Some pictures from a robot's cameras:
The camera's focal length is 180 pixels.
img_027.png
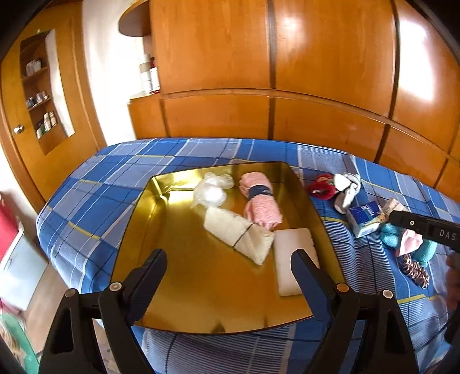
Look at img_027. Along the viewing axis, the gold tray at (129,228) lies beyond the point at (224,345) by 8.6 cm.
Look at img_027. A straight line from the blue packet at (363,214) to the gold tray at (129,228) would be 39.0 cm long.
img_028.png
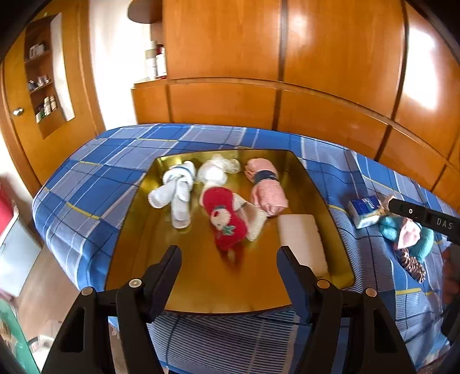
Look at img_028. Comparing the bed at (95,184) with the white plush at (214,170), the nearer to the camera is the white plush.
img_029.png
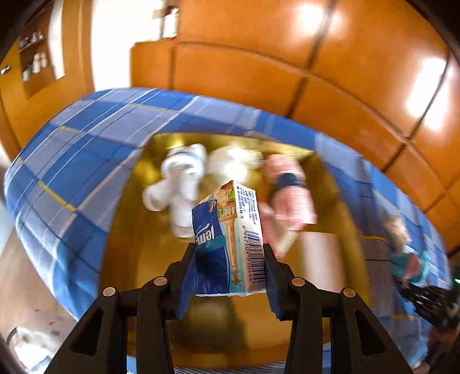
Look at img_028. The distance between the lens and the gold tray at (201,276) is 20.6 cm.
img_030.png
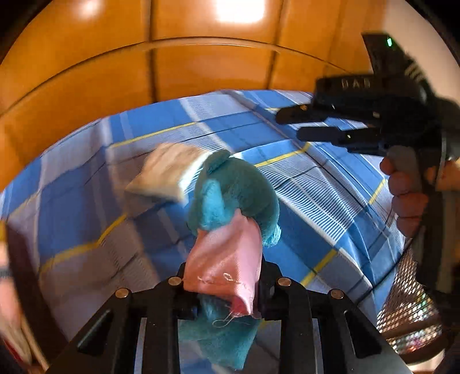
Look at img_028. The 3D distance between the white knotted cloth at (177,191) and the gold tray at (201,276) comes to 13.3 cm.
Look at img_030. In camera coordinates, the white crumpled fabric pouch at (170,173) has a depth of 18.4 cm.
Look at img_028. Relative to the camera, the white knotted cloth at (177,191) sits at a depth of 26.6 cm.
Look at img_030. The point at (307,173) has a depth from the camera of 24.9 cm.
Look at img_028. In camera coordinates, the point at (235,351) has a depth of 13.6 cm.
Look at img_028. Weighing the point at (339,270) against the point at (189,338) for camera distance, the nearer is the point at (189,338).
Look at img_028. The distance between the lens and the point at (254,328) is 15.6 cm.
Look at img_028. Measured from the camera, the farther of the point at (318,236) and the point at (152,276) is the point at (318,236).
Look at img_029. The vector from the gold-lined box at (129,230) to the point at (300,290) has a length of 18.2 cm.
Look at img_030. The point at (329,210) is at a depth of 20.2 cm.
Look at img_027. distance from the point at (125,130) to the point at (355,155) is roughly 170.0 cm
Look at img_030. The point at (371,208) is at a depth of 21.4 cm.
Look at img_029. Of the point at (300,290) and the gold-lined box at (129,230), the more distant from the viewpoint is the gold-lined box at (129,230).
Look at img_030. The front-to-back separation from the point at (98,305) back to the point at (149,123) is 16.8 cm.
